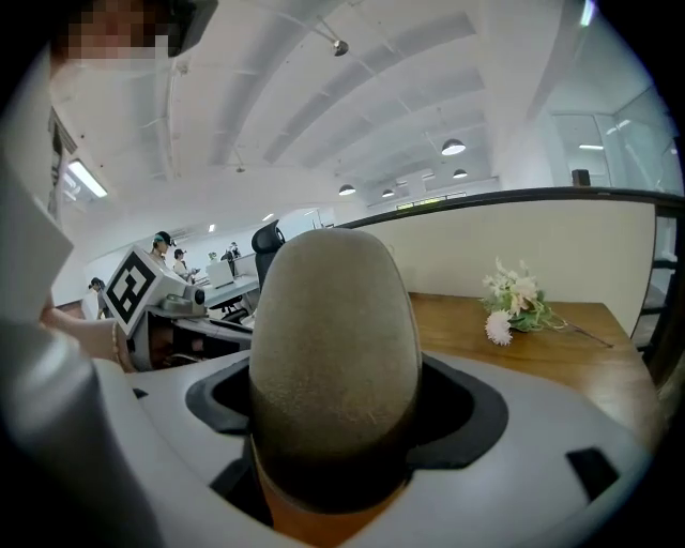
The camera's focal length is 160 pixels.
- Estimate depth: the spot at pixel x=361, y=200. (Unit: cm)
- 579cm
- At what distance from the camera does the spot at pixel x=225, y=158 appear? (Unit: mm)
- 2878mm
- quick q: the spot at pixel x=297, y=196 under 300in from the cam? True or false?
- True
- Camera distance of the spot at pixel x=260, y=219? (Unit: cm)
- 397cm
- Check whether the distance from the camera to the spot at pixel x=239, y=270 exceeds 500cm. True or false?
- False
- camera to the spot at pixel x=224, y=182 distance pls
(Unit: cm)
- 321cm
